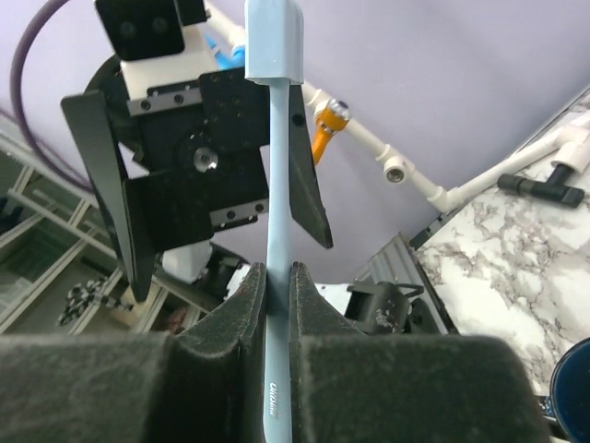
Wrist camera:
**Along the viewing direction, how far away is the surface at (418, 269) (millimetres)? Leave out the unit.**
637

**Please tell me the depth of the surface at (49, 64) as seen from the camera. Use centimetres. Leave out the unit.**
58.6

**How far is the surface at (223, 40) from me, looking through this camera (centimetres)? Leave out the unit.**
54.4

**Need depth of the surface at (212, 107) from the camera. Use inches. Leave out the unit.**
8.7

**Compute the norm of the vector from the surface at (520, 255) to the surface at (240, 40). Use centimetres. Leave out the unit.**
49.2

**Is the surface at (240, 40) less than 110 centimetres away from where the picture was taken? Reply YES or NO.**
YES

